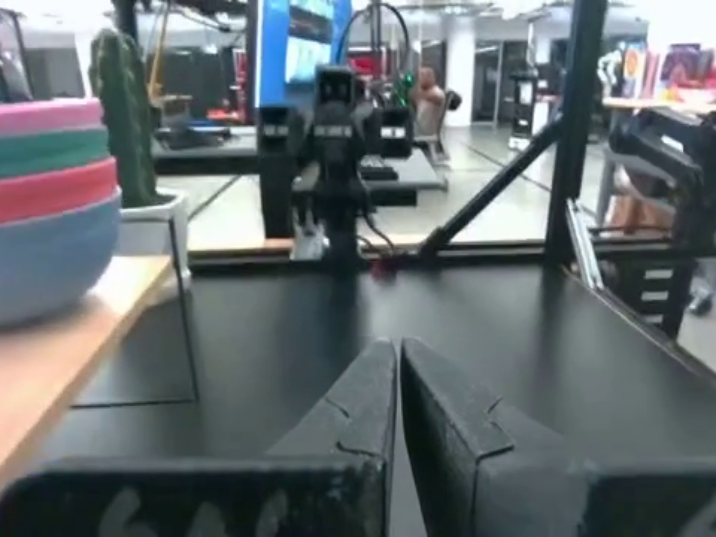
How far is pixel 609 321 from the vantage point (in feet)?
2.027

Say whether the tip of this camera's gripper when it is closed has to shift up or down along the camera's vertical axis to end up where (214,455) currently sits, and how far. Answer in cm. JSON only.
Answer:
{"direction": "down", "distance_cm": 13.7}

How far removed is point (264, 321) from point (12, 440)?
426 mm

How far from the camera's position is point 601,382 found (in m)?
0.491

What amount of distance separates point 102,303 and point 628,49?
4095 mm

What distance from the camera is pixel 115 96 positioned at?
1.968 ft

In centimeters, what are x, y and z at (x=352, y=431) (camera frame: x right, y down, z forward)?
(-0.1, 2.1, 6.3)

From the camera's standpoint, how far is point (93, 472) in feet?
0.112

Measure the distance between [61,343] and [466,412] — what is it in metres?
0.284

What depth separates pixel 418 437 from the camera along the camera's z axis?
0.277 feet

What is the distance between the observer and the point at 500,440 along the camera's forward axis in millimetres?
62

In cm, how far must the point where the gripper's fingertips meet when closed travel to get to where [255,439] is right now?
35.2

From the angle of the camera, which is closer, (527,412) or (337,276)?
(527,412)

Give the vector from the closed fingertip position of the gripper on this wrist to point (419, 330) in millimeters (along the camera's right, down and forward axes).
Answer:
(68, 57, 493)

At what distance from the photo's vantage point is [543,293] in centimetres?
70.1

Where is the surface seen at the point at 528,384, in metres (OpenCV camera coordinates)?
(0.174, 0.118, 0.493)

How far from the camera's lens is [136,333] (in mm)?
604

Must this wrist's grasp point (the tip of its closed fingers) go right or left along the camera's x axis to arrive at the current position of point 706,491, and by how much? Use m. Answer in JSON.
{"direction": "right", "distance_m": 0.017}

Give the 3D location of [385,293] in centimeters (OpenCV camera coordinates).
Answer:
(4.0, 3.6, 70.9)

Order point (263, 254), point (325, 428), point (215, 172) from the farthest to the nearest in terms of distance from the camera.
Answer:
point (215, 172), point (263, 254), point (325, 428)

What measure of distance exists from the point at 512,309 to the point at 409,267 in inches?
8.06

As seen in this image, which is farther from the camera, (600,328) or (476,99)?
(476,99)

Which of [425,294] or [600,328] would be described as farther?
[425,294]

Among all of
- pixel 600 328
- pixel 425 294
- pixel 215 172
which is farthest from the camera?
pixel 215 172

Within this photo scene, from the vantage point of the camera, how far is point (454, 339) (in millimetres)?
581

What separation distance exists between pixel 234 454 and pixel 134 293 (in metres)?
0.161

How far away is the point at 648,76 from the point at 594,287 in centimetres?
343.0
